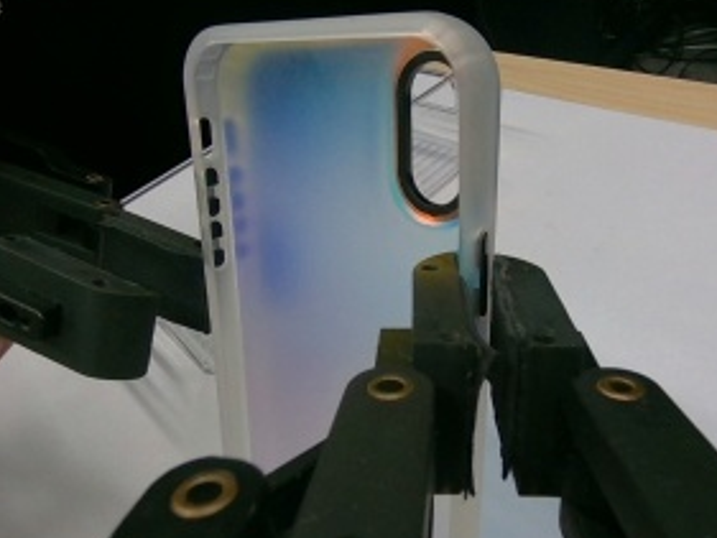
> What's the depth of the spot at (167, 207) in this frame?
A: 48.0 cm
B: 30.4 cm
A: 48.0 cm
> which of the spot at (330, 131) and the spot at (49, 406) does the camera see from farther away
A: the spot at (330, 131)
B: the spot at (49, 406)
B: the spot at (49, 406)
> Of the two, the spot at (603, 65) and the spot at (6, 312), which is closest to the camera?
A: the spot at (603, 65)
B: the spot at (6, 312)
B: the spot at (6, 312)
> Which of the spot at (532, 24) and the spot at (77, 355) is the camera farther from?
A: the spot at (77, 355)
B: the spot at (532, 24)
B: the spot at (532, 24)
